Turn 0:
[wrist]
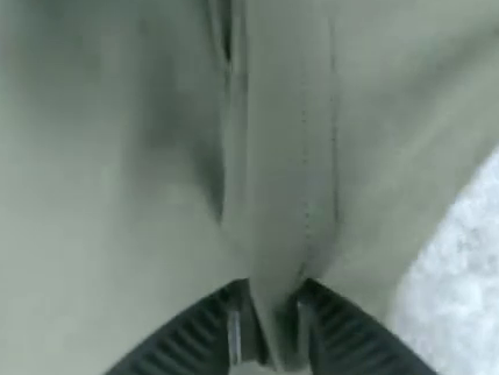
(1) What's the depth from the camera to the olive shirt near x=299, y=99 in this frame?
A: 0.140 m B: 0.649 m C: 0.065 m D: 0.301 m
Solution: A: 0.140 m
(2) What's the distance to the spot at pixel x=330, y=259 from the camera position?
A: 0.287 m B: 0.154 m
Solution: B: 0.154 m
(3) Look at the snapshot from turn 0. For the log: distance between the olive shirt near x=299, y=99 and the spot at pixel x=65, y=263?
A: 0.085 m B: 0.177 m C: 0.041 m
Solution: A: 0.085 m
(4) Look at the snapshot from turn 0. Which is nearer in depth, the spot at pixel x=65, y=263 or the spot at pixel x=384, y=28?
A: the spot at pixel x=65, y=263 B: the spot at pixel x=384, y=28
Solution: B: the spot at pixel x=384, y=28
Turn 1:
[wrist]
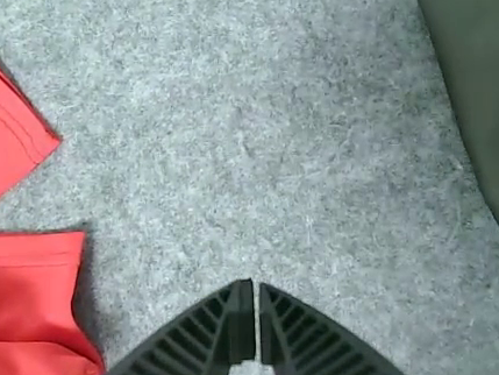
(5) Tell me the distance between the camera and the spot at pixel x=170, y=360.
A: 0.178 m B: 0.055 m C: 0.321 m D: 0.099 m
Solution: D: 0.099 m
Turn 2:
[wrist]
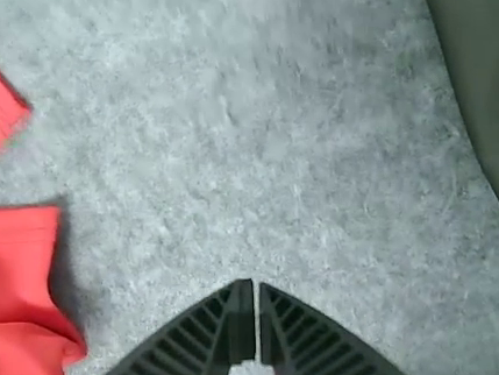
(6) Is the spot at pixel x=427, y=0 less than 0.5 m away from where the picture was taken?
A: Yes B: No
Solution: A: Yes
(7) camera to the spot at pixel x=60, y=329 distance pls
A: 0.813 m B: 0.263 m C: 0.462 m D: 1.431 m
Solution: B: 0.263 m
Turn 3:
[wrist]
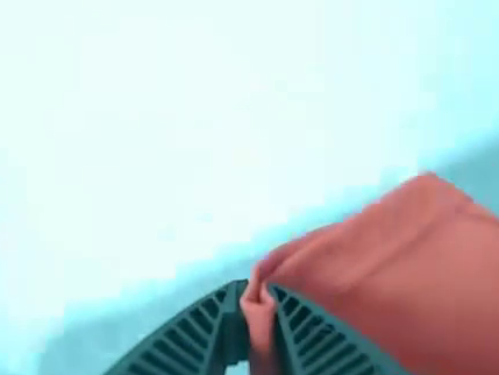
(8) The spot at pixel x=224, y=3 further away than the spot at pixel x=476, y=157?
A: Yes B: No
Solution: B: No
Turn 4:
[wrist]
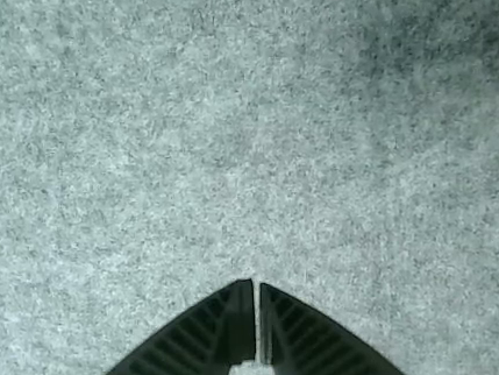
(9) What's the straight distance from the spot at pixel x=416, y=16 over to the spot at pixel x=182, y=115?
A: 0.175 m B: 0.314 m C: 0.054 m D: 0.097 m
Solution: D: 0.097 m
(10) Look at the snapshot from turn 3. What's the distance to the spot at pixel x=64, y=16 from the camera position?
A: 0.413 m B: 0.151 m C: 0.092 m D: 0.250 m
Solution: A: 0.413 m
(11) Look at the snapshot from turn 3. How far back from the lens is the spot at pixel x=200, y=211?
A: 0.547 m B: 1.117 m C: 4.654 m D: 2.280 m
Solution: A: 0.547 m
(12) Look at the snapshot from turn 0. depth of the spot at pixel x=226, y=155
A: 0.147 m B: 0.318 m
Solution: A: 0.147 m
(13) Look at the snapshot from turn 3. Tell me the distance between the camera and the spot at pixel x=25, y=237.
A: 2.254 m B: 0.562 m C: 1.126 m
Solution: B: 0.562 m
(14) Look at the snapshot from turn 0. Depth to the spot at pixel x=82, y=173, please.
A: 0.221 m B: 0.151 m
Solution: B: 0.151 m
